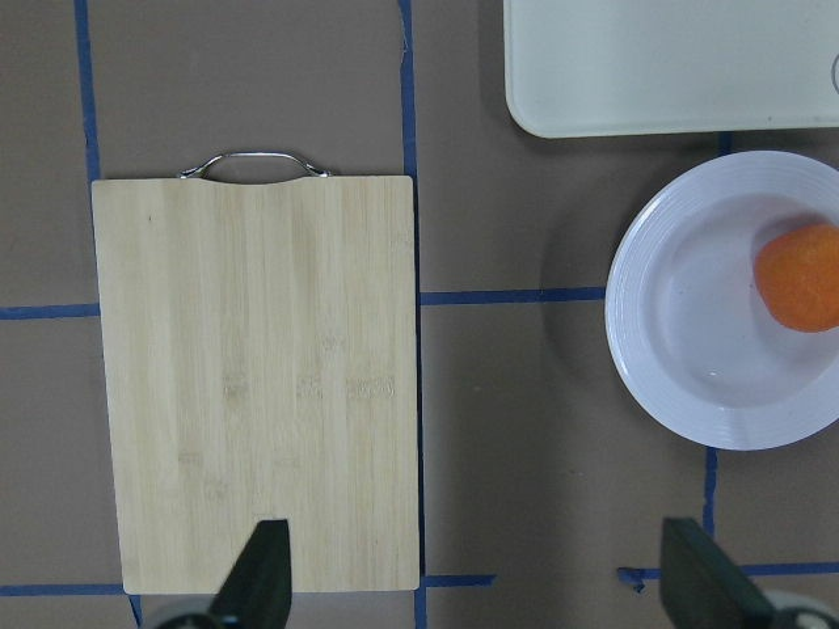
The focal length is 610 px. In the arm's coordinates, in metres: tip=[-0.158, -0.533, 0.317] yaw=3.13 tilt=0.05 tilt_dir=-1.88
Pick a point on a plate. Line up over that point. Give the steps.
Plate: pixel (736, 380)
Where the gripper would land: (436, 361)
Gap right in the image ≈ 0.234 m
Gap up in the image ≈ -0.017 m
Image right, in the arm's axes = (cos(yaw), sin(yaw)) = (cos(3.13), sin(3.13)) = (-1.000, 0.012)
Image up, in the arm's axes = (-sin(yaw), cos(yaw)) = (-0.012, -1.000)
Move = gap right * image right + gap up * image up = 0.234 * (-1.000, 0.012) + (-0.017) * (-0.012, -1.000) = (-0.234, 0.020) m
Target = tip + move = (-0.158, -0.533) + (-0.234, 0.020) = (-0.392, -0.513) m
Distance to move = sqrt((-0.234)^2 + 0.020^2) = 0.235 m
Lined up to begin with (within 0.02 m)? 0.235 >= 0.02, so no
